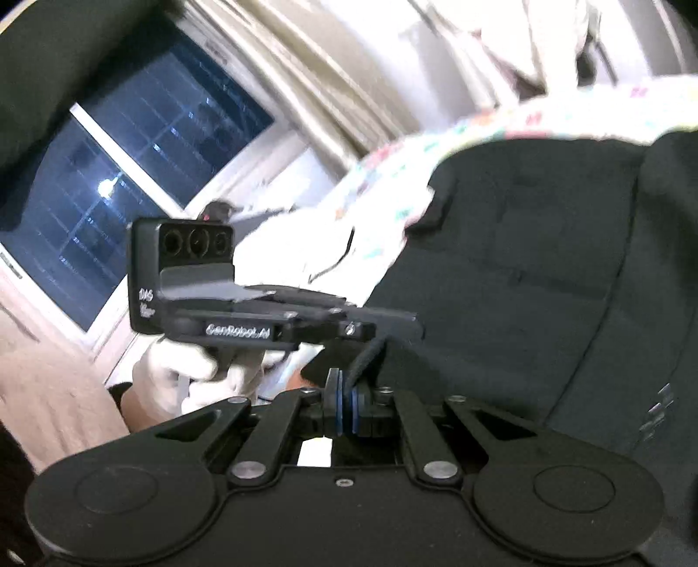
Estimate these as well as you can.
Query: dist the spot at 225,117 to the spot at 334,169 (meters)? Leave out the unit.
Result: 0.72
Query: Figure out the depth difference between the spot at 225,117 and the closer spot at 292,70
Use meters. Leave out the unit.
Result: 0.38
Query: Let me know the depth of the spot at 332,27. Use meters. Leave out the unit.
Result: 1.16
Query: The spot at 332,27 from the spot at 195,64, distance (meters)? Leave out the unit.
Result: 0.77
